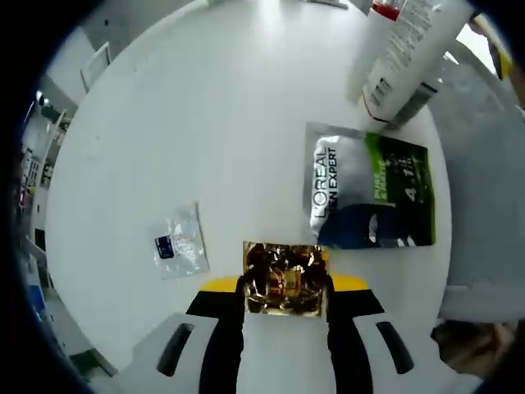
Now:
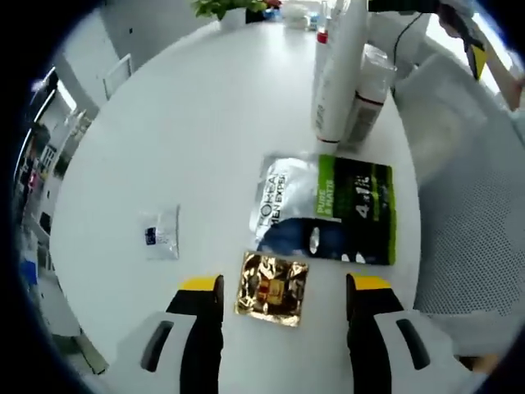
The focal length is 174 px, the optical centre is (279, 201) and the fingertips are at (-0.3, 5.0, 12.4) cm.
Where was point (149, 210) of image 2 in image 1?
[163, 216]
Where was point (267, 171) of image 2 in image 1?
[313, 151]
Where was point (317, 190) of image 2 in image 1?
[372, 173]
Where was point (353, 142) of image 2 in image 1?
[397, 122]
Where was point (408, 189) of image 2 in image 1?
[439, 170]
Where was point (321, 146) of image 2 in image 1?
[371, 124]
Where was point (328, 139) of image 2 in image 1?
[381, 118]
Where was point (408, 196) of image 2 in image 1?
[440, 178]
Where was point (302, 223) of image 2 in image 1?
[360, 210]
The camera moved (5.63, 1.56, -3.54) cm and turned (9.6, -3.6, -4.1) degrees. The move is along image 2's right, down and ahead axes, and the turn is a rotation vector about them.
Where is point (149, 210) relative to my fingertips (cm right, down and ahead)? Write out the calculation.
Match in image 1: (163, 216)
Lens distortion: too large to triangulate
Estimated depth ≈ 18.5 cm
Right of the camera ≈ -17.3 cm
Down from the camera ≈ 1.2 cm
Offset = (right, down, depth) − fingertips = (-17.3, 1.2, 18.5) − (-0.3, 5.0, 12.4) = (-17.0, -3.8, 6.1) cm
Between the fingers? no
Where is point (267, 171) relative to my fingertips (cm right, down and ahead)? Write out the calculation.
Match in image 1: (313, 151)
Lens distortion: small
Without the rotation = (313, 151) rotated by (-9.6, 3.6, 4.1) degrees = (326, 184)
Shift in x = 326 − 267 = 59 px
Pixels from centre = 326 − 279 = 47 px
Depth = (focal length × move right − pixels from centre × move ahead) / shift = (174 × 5.63 − 47 × (-3.54)) / 59 = (979.62 − (-166.38)) / 59 = 1146 / 59 = 19.4 cm
Right of the camera = (x − centre x) × depth / focal length = (267 − 279) × 19.4 / 174 = -1.3 cm
Down from the camera = (y − centre y) × depth / focal length = (171 − 201) × 19.4 / 174 = -3.3 cm
Offset = (right, down, depth) − fingertips = (-1.3, -3.3, 19.4) − (-0.3, 5.0, 12.4) = (-1.0, -8.3, 7.0) cm
Between the fingers? no
